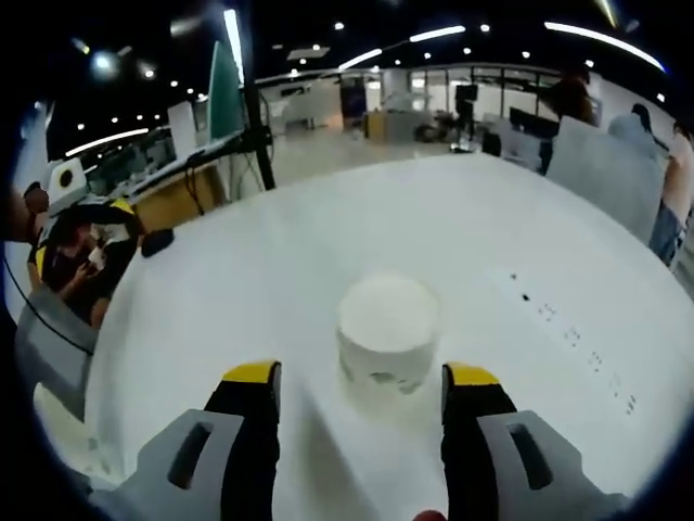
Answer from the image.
**Question:** Tell me the distance from the camera to the paper cup located at (387, 329).
A. 314 millimeters B. 181 millimeters C. 104 millimeters D. 544 millimeters
**Answer:** C

**Question:** closer to camera: the point at (405, 88) or the point at (303, 453)?
A. the point at (405, 88) B. the point at (303, 453)
**Answer:** B

**Question:** Which of these two is further from the camera: the point at (216, 119), the point at (433, 124)?
A. the point at (433, 124) B. the point at (216, 119)
**Answer:** A

**Question:** What's the z-distance of the point at (405, 190) from the camera?
A. 439 millimeters B. 270 millimeters
**Answer:** A

**Question:** Need the farther of the point at (321, 360) and the point at (405, 148) from the camera.
A. the point at (321, 360) B. the point at (405, 148)
**Answer:** B

**Question:** Judging from the image, how far is the point at (216, 119) from the point at (303, 453)?
A. 586 millimeters B. 372 millimeters
**Answer:** A

**Question:** Give the 3D distance separating the point at (405, 148) and the paper cup located at (387, 329).
A. 2444 millimeters B. 5023 millimeters C. 10325 millimeters D. 1189 millimeters
**Answer:** B

